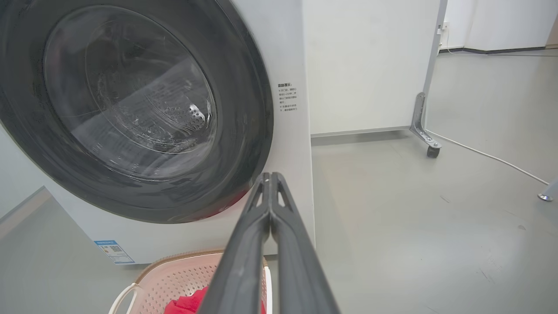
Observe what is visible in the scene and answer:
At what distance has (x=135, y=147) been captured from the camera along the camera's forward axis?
459 millimetres

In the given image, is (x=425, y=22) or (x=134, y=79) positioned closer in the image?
(x=134, y=79)

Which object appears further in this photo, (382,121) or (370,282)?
(382,121)

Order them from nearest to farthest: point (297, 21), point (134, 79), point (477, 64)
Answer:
point (297, 21) < point (134, 79) < point (477, 64)

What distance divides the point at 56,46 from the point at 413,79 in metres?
1.144

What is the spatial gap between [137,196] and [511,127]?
5.453 feet

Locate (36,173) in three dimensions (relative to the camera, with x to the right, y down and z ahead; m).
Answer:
(-0.542, 0.001, 0.455)

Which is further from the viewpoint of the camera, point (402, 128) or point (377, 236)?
point (402, 128)

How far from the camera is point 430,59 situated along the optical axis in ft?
2.878

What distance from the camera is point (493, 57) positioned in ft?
7.812

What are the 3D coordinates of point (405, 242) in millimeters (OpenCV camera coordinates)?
(374, 205, 626)

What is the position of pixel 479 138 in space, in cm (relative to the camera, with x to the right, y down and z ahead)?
(99.8, -17.6, 103.1)

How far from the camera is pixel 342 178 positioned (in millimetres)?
937

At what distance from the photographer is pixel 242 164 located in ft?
1.355

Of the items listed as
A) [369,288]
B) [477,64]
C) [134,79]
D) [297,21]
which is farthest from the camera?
[477,64]

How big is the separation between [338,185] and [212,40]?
731 mm

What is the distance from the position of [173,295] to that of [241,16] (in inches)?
23.43

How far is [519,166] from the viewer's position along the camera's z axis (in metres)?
0.809

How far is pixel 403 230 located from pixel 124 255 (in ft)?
2.771

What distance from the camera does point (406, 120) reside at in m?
1.038

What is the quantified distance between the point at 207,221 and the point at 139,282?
18.9cm

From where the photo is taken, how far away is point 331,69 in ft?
3.025

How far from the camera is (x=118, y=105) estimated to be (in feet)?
1.355
